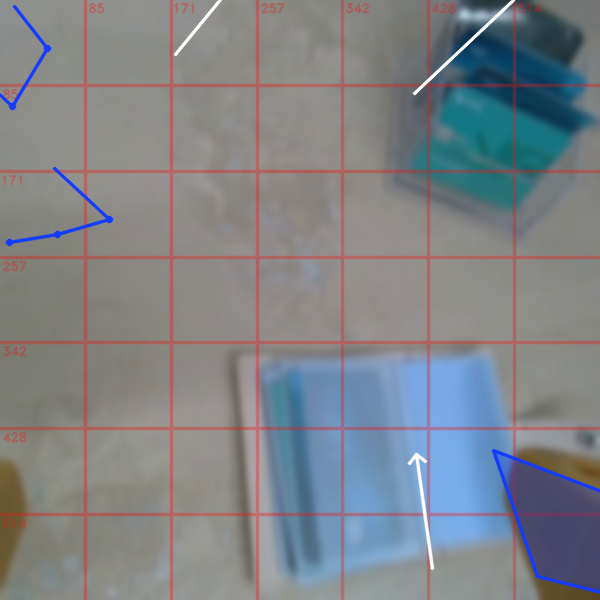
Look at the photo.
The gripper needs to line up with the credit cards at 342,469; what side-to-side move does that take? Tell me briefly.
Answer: 4.0 cm right, roughly.
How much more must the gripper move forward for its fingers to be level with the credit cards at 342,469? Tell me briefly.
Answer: Around 10.3 cm to go.
